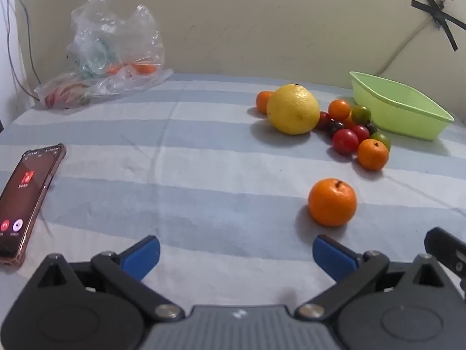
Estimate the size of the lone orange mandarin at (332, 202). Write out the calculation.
True size ≈ 4.0 cm
Edge pixels: (332, 177), (332, 227)
Size in the image = 227 − 177 = 50 px
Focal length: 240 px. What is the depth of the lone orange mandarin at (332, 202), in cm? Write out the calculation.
Depth = focal length × true size / size in the image = 240 × 4.0 / 50 = 19.2 cm
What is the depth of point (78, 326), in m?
0.043
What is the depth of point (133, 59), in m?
0.413
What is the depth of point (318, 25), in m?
0.417
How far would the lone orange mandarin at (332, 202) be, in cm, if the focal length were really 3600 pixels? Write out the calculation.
Depth = focal length × true size / size in the image = 3600 × 4.0 / 50 = 288.0 cm
